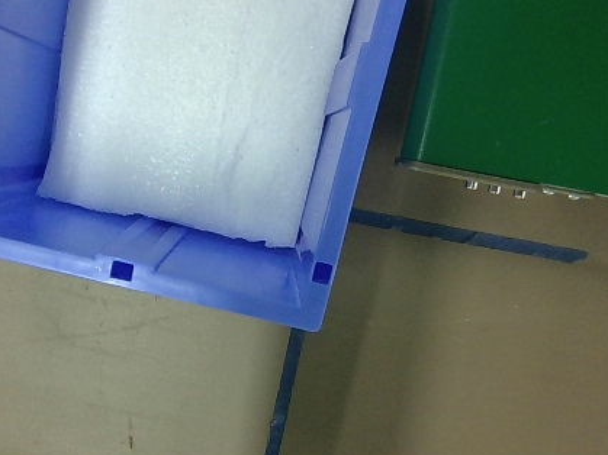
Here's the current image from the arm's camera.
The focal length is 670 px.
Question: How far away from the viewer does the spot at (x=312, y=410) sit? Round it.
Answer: Roughly 48 cm.

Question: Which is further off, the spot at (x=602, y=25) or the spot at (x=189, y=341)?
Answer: The spot at (x=189, y=341).

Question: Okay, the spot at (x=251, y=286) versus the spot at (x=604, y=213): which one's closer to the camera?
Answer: The spot at (x=251, y=286).

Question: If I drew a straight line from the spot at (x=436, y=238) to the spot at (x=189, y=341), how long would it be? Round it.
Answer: Roughly 19 cm.

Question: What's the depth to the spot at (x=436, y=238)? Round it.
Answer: Roughly 47 cm.

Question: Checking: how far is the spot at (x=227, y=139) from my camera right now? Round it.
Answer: Roughly 42 cm.

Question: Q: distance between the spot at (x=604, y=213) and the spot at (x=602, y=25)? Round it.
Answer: Roughly 14 cm.

